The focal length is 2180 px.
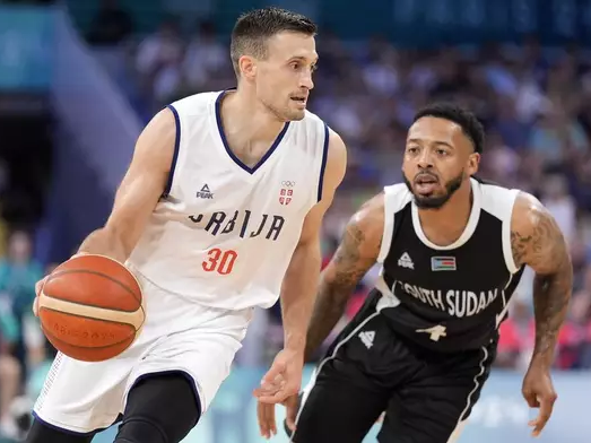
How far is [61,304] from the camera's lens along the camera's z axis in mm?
7459

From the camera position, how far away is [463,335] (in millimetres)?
9836

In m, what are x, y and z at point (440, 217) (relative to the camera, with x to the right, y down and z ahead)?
(0.64, -0.02, 9.63)

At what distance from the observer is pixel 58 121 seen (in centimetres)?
2658

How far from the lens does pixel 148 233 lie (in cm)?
845

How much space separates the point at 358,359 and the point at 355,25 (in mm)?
21180

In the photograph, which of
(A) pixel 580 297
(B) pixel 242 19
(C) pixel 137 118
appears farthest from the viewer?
(C) pixel 137 118

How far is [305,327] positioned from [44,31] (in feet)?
57.4

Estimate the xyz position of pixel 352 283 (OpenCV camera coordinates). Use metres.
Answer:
(0.26, 0.28, 9.88)

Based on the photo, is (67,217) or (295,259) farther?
(67,217)

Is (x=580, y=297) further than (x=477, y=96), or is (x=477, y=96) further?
(x=477, y=96)

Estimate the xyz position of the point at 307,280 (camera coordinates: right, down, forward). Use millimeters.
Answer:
(51, 243, 8938)

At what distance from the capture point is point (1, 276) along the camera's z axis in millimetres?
18808

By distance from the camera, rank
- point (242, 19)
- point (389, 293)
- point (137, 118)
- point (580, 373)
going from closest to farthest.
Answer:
point (242, 19) < point (389, 293) < point (580, 373) < point (137, 118)

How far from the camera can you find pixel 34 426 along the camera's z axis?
8.41 metres

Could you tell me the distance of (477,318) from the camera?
9.79 metres

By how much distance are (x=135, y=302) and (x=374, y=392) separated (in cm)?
254

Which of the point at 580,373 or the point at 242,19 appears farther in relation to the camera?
the point at 580,373

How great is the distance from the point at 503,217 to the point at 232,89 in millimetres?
1497

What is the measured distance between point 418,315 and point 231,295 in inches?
63.3

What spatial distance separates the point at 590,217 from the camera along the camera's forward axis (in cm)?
2357

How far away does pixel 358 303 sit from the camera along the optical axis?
19.4m

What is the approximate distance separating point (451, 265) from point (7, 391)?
27.8 ft
